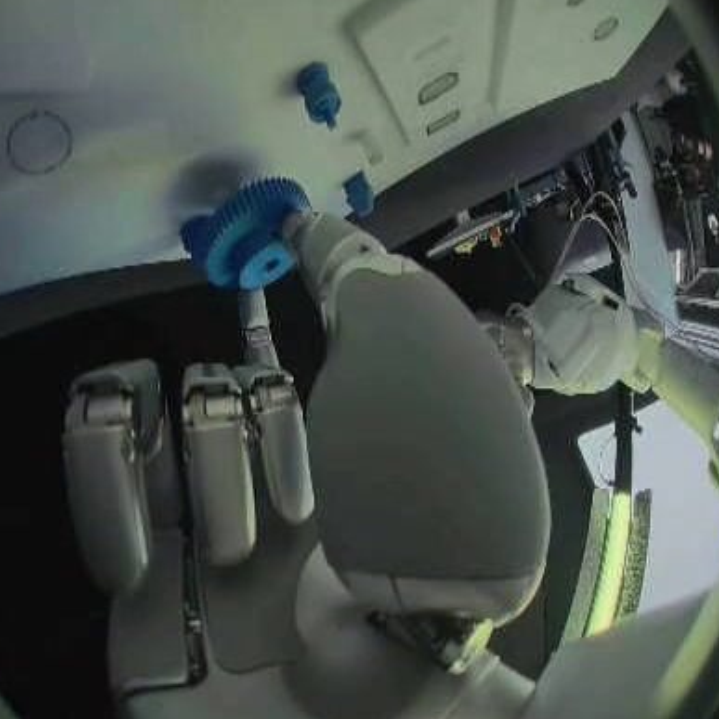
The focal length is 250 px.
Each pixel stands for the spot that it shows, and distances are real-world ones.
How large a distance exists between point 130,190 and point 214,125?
0.045 m

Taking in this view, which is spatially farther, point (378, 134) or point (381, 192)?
point (381, 192)

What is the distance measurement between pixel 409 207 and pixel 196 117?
308 millimetres

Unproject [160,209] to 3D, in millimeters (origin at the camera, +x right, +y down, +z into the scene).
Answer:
(-101, -62, 92)

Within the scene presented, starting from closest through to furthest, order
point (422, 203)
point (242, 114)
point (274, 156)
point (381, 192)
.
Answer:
1. point (242, 114)
2. point (274, 156)
3. point (381, 192)
4. point (422, 203)

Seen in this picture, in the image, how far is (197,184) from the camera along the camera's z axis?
0.095 m

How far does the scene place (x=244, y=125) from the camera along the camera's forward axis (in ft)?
0.262

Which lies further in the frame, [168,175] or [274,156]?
[274,156]

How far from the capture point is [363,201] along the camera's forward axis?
0.581 ft

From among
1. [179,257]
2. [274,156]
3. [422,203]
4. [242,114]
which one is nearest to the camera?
[242,114]

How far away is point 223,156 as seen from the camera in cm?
9.0

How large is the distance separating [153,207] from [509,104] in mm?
247

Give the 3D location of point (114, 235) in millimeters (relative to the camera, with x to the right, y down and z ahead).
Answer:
(-126, -51, 82)

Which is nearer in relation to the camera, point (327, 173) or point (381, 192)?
point (327, 173)

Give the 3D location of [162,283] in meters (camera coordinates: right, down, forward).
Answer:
(-0.177, -0.054, 0.176)

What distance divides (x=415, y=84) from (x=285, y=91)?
0.064 metres

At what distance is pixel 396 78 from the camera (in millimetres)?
85

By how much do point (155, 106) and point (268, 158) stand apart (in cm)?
6.8

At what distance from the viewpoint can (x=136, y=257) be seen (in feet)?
0.366

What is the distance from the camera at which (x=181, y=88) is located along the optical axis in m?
0.048

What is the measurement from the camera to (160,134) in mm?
58

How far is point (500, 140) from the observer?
20.3 centimetres

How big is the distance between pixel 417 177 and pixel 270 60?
0.209m
